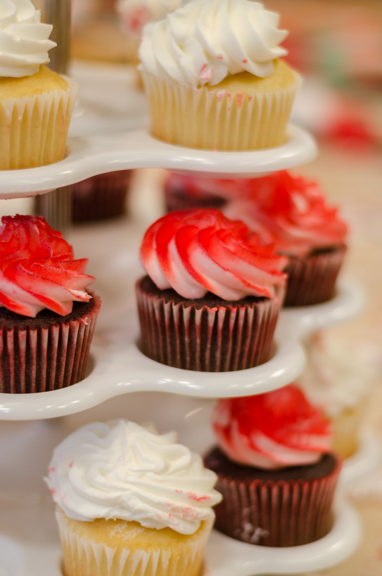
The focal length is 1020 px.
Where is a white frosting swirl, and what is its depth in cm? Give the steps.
Pixel: (131, 478)
Endpoints: (51, 460), (219, 495)
Apparent span = sqrt((219 - 51)^2 + (495 - 460)^2) = 172 px
True span ≈ 6.9 cm
Depth = focal length * true span / apparent span = 1020 * 6.9 / 172 = 40.9 cm
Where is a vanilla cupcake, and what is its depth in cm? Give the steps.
Pixel: (337, 390)
Endpoints: (320, 332), (355, 452)
Apparent span = sqrt((355 - 320)^2 + (452 - 332)^2) = 125 px
True span ≈ 7.2 cm
Depth = focal length * true span / apparent span = 1020 * 7.2 / 125 = 58.8 cm
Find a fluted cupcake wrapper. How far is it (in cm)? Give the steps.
Pixel: (219, 115)
Endpoints: (151, 110), (287, 121)
Apparent span = sqrt((287 - 151)^2 + (121 - 110)^2) = 136 px
True span ≈ 5.6 cm
Depth = focal length * true span / apparent span = 1020 * 5.6 / 136 = 42.0 cm
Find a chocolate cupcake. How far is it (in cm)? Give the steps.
Pixel: (273, 469)
Endpoints: (264, 394), (283, 546)
Apparent span = sqrt((283 - 264)^2 + (546 - 394)^2) = 153 px
True span ≈ 7.1 cm
Depth = focal length * true span / apparent span = 1020 * 7.1 / 153 = 47.3 cm
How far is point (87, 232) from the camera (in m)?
0.565
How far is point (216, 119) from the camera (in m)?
0.412
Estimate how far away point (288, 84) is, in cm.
41.8
